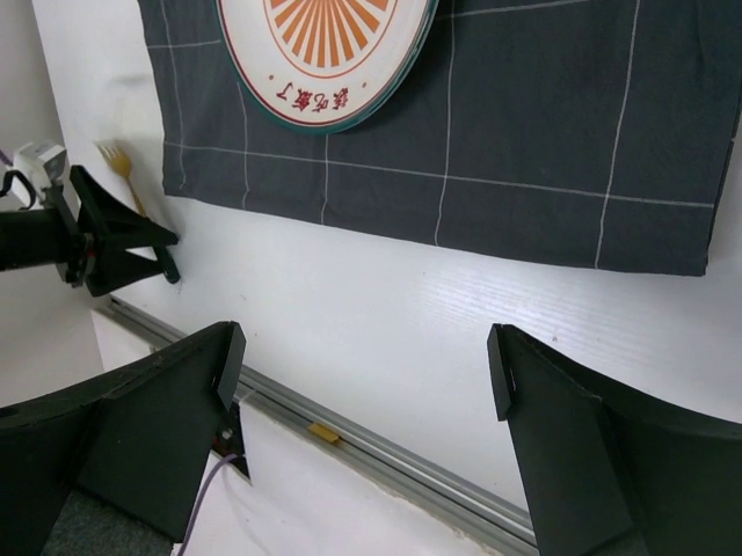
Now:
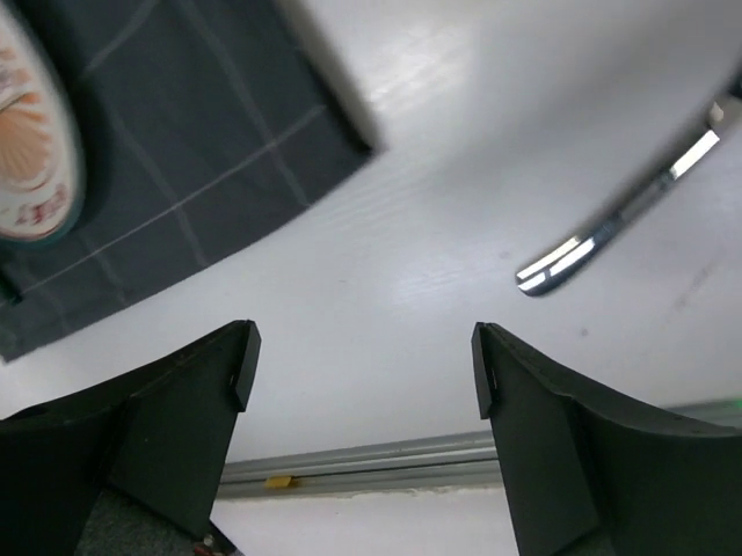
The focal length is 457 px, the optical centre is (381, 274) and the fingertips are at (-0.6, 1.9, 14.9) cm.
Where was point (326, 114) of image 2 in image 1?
[709, 213]
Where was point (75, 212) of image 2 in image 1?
[344, 124]
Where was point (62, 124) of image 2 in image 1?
[396, 40]
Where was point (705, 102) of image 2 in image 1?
out of view
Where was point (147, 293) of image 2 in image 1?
[350, 226]
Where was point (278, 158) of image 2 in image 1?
[607, 212]
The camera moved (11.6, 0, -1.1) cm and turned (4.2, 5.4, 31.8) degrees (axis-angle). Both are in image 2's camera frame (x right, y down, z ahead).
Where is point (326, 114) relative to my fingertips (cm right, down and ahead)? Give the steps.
Same point in image 1: (709, 213)
Lens distortion: small
Without the rotation = (709, 213) rotated by (-4.2, -5.4, -31.8) degrees = (579, 107)
Disparity in x = 579 − 326 = 253 px
Pixels from centre = 579 − 381 = 198 px
Depth = (focal length × move right − pixels from centre × move ahead) / disparity = (457 × 11.6 − 198 × (-1.1)) / 253 = (5301.2 − (-217.8)) / 253 = 5519 / 253 = 21.8 cm
Right of the camera = (x − centre x) × depth / focal length = (326 − 381) × 21.8 / 457 = -2.6 cm
Down from the camera = (y − centre y) × depth / focal length = (114 − 274) × 21.8 / 457 = -7.6 cm
From the fingertips = (right, down, depth) − fingertips = (-2.6, -7.6, 21.8) − (-0.6, 1.9, 14.9) = (-2.0, -9.5, 6.9) cm
Is that point where the fingertips would close? no
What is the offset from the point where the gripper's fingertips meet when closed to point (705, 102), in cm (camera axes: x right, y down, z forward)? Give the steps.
Same point in image 1: out of view, so can't triangulate
Estimated depth ≈ 17.8 cm
Right of the camera ≈ 12.8 cm
Down from the camera ≈ -6.8 cm
From the fingertips = (right, down, depth) − fingertips = (12.8, -6.8, 17.8) − (-0.6, 1.9, 14.9) = (13.4, -8.7, 2.9) cm
Is that point where the fingertips would close? no
